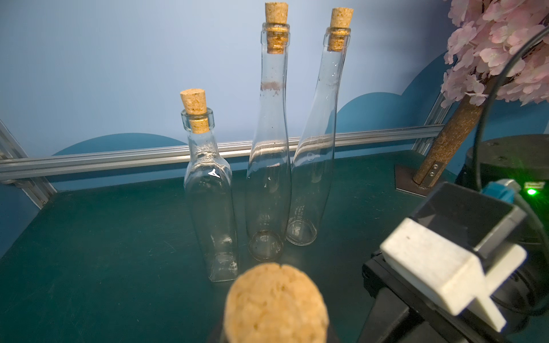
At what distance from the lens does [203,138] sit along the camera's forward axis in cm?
19.5

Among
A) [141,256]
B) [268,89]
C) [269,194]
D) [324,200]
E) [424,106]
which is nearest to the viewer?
[268,89]

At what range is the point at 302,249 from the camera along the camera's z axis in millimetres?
376

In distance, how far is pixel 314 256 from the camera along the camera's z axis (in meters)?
0.366

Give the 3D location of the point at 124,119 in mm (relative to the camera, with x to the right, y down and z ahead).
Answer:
(-335, -144, 441)

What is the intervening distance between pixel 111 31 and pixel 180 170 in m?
0.289

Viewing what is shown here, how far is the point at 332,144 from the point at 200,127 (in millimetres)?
179

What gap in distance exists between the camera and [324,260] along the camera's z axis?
36.1cm

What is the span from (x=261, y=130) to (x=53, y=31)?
42.4 centimetres

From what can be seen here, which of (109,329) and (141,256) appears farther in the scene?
(141,256)

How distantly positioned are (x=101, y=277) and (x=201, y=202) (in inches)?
10.04

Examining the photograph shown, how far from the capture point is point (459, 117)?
0.442 meters

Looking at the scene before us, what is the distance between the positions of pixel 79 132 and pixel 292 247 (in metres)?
0.523

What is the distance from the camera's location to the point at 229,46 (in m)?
0.418

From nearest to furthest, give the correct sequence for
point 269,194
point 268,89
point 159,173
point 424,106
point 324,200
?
point 268,89 < point 269,194 < point 324,200 < point 159,173 < point 424,106

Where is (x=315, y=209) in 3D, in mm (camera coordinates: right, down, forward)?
(75, 37, 325)

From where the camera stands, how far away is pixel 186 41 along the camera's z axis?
393mm

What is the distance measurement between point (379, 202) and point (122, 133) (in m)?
0.651

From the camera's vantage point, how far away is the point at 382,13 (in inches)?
18.36

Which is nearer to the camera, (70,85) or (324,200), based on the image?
(324,200)

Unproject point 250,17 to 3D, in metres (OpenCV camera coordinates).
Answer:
(-0.043, -0.329, 0.398)

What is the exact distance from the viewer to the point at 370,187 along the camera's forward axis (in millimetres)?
542

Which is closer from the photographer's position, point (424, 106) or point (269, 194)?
point (269, 194)
